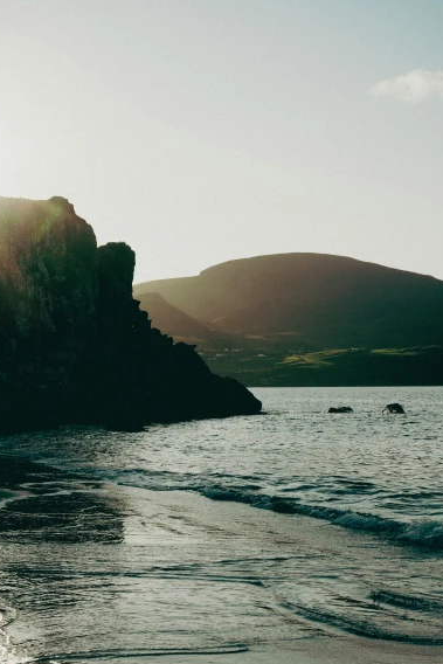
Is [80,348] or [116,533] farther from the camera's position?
[80,348]

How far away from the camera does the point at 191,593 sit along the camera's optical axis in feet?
35.0

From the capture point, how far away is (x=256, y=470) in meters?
31.4

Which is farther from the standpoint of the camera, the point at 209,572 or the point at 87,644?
the point at 209,572

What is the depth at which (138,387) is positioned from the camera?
262 ft

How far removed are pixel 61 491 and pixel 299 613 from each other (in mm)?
16049

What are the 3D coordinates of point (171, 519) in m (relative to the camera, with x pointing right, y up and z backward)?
(-1.26, -4.69, -18.51)

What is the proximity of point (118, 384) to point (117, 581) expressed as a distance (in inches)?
2660

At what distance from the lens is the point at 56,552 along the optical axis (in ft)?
45.0

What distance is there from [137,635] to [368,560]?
630cm

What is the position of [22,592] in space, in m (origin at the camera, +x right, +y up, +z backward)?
(-2.82, -3.69, -10.50)

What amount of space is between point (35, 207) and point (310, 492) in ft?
205

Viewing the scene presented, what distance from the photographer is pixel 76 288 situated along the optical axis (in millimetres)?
80261

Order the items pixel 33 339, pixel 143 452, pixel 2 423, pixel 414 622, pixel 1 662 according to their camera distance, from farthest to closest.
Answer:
1. pixel 33 339
2. pixel 2 423
3. pixel 143 452
4. pixel 414 622
5. pixel 1 662

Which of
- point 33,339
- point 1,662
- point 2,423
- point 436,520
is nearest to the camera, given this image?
point 1,662

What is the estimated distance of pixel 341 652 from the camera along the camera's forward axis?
802 cm

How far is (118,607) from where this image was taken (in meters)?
9.84

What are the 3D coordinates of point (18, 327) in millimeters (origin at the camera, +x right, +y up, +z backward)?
(-19490, 360, -71746)

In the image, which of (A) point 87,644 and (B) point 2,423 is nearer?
(A) point 87,644

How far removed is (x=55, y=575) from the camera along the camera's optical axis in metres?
11.7

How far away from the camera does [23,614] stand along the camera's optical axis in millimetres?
9340

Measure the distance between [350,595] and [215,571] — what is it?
254cm

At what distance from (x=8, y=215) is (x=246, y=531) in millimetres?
65352
